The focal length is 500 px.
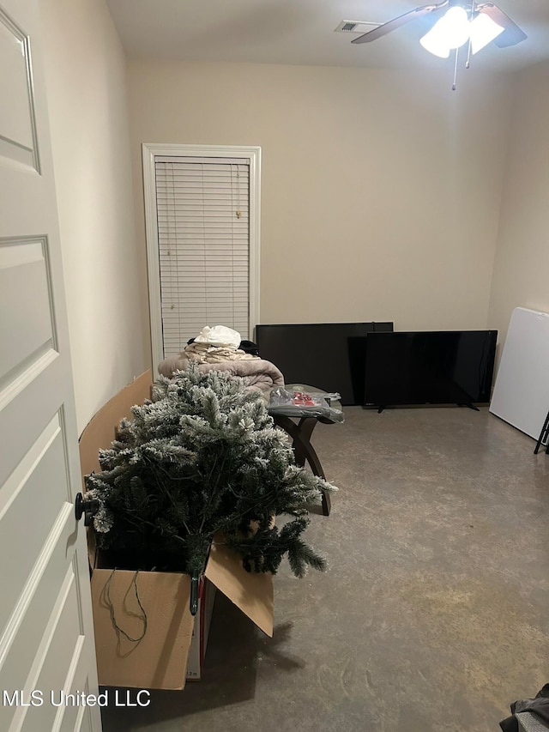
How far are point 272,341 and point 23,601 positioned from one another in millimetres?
3718

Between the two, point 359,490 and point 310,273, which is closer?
point 359,490

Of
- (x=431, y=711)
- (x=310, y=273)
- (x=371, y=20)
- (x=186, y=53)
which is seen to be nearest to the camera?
(x=431, y=711)

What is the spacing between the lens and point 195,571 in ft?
5.27

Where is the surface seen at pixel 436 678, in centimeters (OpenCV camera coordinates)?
(60, 115, 184)

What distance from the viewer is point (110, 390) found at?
278 centimetres

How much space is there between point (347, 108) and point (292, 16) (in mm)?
1185

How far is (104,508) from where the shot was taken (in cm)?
170

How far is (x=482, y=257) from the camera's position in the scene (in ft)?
15.4

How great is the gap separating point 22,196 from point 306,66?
3.90m

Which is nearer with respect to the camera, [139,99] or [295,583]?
[295,583]

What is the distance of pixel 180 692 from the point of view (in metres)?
1.76

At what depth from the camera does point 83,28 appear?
7.55 ft

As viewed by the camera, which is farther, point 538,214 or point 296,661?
point 538,214

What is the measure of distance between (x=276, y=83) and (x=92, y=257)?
8.47 ft

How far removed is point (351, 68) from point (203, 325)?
2.48 meters

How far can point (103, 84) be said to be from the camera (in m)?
2.84

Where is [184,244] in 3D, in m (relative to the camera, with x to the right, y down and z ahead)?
(-0.78, -1.05, 4.32)

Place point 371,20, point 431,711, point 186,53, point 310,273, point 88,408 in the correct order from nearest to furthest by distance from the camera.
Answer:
point 431,711 < point 88,408 < point 371,20 < point 186,53 < point 310,273

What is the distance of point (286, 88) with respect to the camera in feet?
13.4

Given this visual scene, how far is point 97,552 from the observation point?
178cm

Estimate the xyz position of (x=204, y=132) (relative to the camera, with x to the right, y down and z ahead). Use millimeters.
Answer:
(-573, -1911, 4086)

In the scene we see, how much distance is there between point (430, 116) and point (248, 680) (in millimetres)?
4379
